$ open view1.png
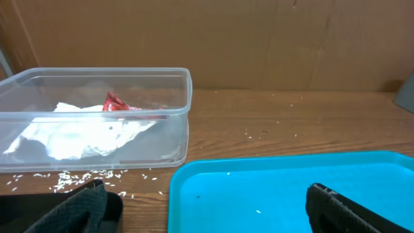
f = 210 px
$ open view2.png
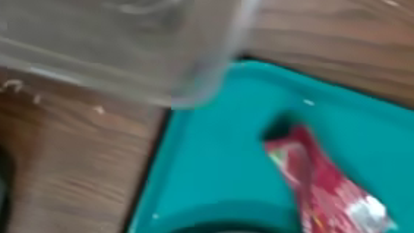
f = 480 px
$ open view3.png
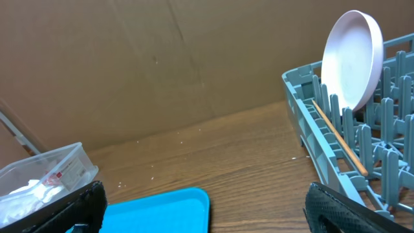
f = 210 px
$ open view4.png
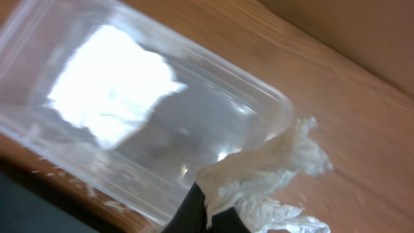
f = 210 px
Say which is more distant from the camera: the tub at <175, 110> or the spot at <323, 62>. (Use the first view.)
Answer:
the spot at <323, 62>
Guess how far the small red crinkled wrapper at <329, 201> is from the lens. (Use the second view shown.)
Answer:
0.334 metres
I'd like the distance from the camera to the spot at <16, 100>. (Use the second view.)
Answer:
0.298 metres
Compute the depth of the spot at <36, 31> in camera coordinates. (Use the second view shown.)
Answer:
0.285 metres
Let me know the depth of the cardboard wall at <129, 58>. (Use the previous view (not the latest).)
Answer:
0.618 metres
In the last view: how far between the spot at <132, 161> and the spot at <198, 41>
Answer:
0.216 metres
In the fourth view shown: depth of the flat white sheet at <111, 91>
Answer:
0.327 metres
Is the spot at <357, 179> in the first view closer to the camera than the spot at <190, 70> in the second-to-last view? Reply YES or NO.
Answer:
YES
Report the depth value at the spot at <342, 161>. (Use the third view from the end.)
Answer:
0.336 metres
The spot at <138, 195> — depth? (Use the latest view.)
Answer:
0.320 metres
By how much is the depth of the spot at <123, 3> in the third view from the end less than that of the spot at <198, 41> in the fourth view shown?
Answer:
0.055 metres
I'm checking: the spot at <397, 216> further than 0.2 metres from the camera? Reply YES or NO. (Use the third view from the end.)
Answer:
YES
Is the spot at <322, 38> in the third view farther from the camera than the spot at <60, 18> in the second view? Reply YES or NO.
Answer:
YES
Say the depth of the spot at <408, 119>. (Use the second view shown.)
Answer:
0.329 metres
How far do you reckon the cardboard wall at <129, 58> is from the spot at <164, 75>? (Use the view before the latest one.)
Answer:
0.111 metres
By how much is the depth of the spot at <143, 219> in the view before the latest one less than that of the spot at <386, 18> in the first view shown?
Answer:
0.141 metres
